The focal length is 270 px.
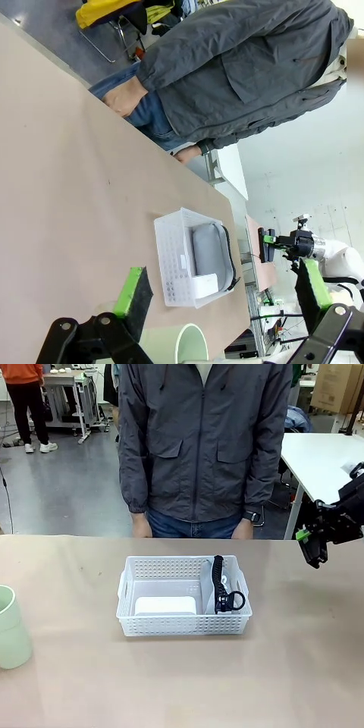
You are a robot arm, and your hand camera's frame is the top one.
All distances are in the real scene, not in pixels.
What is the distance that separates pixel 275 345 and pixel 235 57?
7.865 ft

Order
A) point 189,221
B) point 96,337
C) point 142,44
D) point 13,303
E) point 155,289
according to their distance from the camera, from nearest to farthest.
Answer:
point 96,337, point 13,303, point 155,289, point 189,221, point 142,44

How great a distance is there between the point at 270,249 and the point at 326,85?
55.5 cm

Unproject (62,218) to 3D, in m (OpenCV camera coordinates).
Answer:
(-0.174, 0.051, 0.371)

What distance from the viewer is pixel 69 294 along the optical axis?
0.34m

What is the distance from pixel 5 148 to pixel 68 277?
0.19m

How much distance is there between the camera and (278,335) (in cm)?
214.1

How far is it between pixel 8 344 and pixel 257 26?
28.22 inches

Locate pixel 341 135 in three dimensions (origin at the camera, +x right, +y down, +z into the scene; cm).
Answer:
(204.5, -63.0, 308.7)

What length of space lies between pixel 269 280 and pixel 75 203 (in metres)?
2.29

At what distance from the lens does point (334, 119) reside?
2.86 meters

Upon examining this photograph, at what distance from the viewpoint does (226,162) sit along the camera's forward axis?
146.2cm

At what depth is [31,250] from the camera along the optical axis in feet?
1.00

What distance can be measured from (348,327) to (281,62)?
27.30 inches

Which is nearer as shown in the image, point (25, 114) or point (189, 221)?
point (25, 114)

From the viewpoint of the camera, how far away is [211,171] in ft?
5.10

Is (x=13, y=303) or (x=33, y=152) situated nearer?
(x=13, y=303)

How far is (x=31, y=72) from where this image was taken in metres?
0.37

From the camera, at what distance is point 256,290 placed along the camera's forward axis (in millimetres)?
1965

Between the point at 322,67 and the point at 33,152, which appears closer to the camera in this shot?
the point at 33,152

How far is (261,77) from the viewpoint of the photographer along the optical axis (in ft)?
2.21

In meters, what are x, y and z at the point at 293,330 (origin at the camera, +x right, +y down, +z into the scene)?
(1.275, 1.739, 2.692)

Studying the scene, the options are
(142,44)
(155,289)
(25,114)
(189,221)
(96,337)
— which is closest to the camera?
(96,337)
